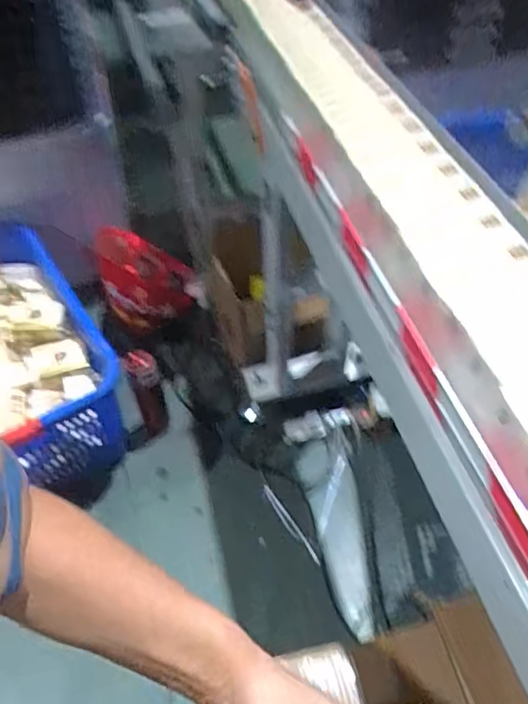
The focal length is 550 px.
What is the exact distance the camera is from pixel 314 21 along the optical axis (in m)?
0.941

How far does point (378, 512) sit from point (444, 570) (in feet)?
0.656

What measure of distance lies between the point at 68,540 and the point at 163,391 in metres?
1.205

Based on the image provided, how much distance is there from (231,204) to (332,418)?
2.002ft

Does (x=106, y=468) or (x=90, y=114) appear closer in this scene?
(x=90, y=114)

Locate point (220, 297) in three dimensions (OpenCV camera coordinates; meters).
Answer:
(-0.126, -0.156, 1.566)

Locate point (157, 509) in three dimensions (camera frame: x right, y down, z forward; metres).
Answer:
(-0.264, 0.393, 1.361)

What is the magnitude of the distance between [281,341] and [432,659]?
85.7cm

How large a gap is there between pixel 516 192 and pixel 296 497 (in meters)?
0.868

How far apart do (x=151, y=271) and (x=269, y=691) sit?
1.303m

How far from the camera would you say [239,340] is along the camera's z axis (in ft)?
5.432

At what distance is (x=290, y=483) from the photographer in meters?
1.443

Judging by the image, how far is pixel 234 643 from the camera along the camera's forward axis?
13.20 inches

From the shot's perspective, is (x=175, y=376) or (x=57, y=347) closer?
(x=57, y=347)

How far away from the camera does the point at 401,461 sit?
1392 mm

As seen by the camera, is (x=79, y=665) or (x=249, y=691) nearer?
(x=249, y=691)

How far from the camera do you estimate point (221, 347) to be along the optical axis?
1678 mm

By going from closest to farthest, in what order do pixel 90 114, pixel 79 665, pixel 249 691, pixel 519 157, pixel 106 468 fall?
pixel 249 691
pixel 79 665
pixel 519 157
pixel 90 114
pixel 106 468

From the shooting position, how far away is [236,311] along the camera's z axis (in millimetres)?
1586

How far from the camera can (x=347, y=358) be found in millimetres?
1422

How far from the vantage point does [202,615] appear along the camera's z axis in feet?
1.130

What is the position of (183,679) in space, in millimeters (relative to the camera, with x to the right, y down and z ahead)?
(-49, 199, 333)

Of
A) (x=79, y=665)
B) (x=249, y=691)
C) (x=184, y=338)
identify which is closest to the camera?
(x=249, y=691)
